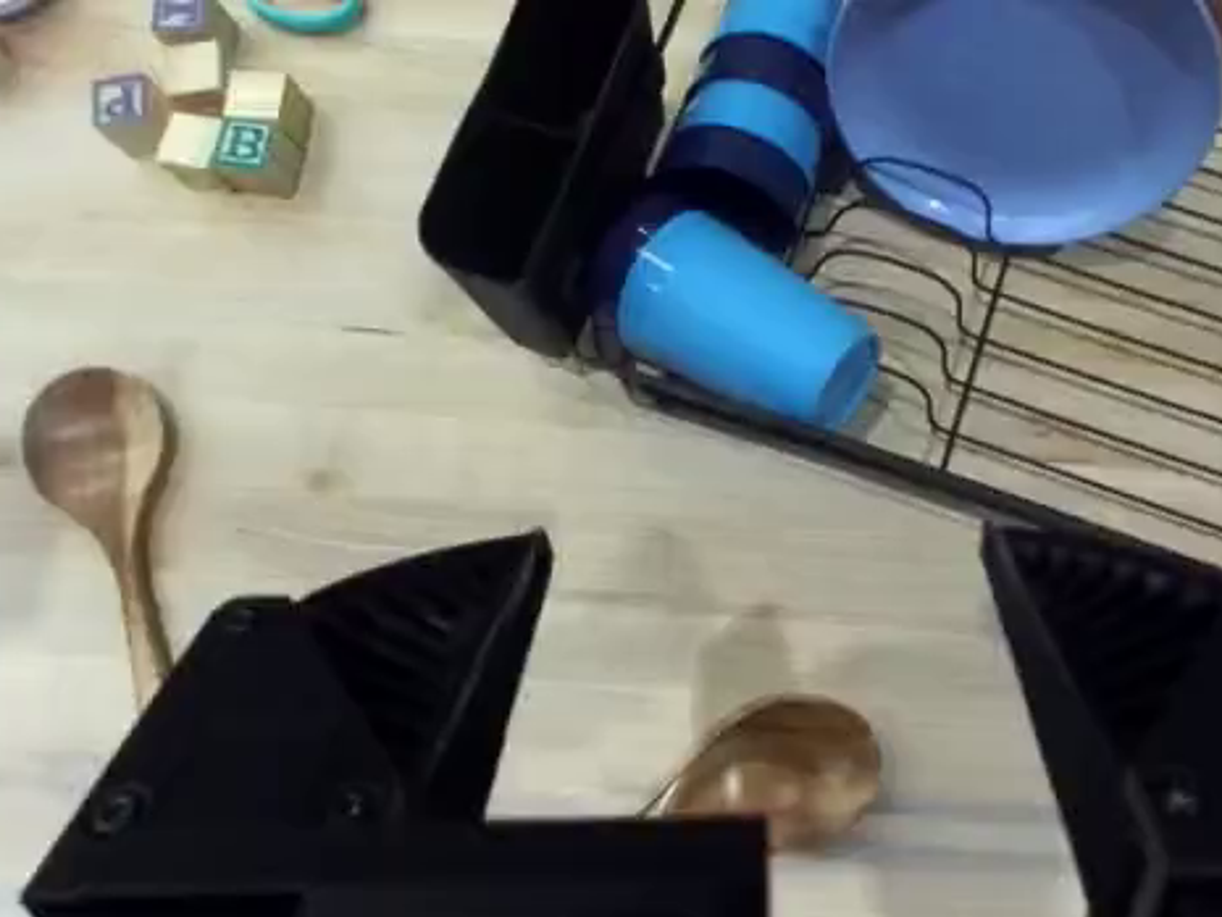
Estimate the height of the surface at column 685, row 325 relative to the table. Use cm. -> It's 9.4 centimetres up.
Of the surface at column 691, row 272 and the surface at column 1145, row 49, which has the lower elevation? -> The surface at column 691, row 272 is lower.
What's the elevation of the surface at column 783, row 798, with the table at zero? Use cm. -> Its height is 3.0 centimetres.
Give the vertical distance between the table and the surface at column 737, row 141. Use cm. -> It's 9.6 centimetres up.
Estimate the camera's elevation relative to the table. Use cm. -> The camera is at 48.5 centimetres.
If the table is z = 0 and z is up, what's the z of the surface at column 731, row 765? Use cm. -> Its height is 3.2 centimetres.
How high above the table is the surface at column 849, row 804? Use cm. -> Its height is 2.4 centimetres.
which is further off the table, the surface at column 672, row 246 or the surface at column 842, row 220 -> It's the surface at column 672, row 246.
